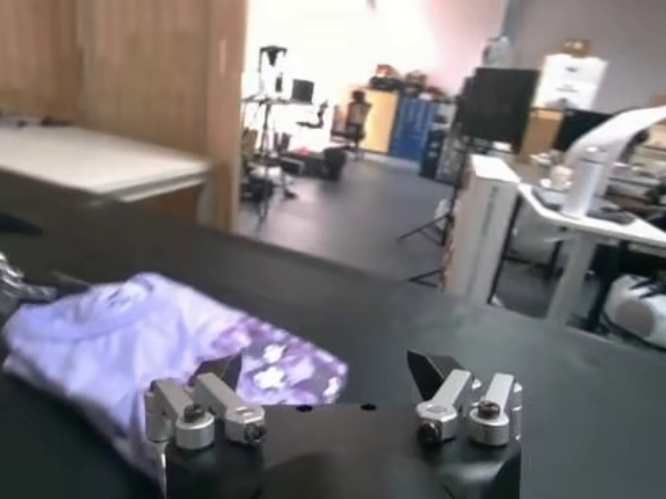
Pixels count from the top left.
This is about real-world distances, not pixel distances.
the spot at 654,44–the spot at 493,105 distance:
4.51 m
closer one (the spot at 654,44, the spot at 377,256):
the spot at 377,256
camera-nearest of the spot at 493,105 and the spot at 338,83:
the spot at 493,105
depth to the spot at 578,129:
3.53 m
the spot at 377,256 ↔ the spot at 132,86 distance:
2.00 m
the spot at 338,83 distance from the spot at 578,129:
3.38 m
